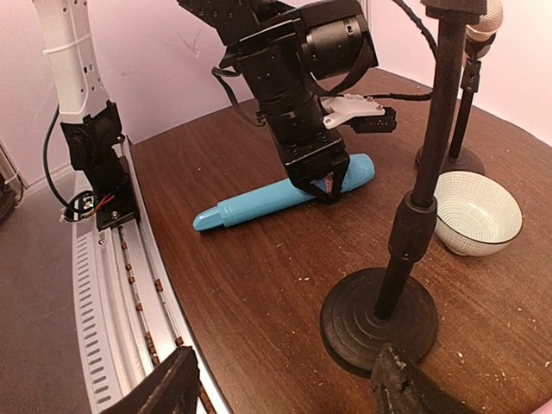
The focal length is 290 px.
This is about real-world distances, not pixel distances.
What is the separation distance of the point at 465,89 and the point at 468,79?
14 mm

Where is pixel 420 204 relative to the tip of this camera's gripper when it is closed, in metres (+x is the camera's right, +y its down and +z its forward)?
(0.069, -0.055, 0.045)

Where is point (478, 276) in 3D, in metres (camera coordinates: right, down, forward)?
(0.211, 0.076, 0.256)

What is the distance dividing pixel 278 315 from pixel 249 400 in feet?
0.280

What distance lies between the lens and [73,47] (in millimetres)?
254

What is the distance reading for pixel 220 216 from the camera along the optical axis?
339 millimetres

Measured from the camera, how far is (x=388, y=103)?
0.572 m

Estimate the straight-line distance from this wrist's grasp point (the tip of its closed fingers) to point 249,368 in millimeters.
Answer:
160

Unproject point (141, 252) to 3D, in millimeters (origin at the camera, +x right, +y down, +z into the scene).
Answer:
(-175, 59, 336)

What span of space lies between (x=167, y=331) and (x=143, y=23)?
0.579m

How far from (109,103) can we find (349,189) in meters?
0.357

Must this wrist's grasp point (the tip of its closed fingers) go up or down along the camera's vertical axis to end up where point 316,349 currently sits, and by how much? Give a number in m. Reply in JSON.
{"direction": "down", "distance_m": 0.071}

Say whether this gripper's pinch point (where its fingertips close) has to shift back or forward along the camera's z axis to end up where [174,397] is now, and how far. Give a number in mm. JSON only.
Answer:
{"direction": "back", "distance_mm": 24}

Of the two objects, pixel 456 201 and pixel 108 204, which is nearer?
pixel 456 201

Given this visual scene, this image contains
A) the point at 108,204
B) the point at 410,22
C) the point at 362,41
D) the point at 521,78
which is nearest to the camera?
the point at 362,41

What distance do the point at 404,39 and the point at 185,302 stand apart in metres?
0.810

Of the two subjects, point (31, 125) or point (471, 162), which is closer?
point (471, 162)

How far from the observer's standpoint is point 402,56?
70.6 centimetres

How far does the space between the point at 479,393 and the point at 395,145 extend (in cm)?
38.1

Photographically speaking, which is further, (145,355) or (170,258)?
(170,258)

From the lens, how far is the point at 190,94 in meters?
0.624

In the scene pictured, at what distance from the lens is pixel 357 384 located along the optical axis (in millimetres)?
203

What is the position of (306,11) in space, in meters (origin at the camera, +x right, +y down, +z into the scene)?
(0.022, -0.158, 0.203)

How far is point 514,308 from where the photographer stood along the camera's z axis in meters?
0.219

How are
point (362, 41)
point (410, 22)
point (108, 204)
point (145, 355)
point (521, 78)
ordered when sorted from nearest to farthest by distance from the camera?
point (362, 41), point (145, 355), point (108, 204), point (521, 78), point (410, 22)

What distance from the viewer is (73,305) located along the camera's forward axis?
27.6 centimetres

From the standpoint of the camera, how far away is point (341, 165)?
0.298 meters
